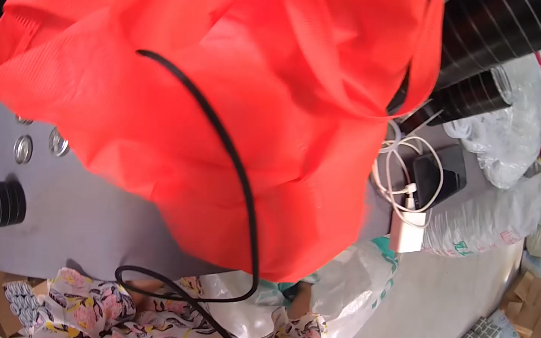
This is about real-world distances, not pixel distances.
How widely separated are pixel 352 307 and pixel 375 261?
160 millimetres

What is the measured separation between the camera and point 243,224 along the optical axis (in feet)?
0.49

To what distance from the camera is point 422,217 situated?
10.34 inches

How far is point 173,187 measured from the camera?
128 mm

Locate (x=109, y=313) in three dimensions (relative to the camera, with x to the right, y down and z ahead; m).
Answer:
(-0.197, 0.176, 0.189)

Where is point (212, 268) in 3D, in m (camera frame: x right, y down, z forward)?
(-0.065, 0.114, 0.241)

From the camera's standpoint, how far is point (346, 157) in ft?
0.56

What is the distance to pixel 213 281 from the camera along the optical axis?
0.47 meters

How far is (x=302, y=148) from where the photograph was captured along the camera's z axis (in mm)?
194

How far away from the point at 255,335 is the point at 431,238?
86.4 cm

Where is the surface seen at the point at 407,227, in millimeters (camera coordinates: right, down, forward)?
(181, 75, 257)

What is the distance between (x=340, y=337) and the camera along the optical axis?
439 millimetres

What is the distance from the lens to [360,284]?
0.41 metres

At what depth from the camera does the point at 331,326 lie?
0.41m

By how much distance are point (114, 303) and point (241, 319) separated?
353 millimetres
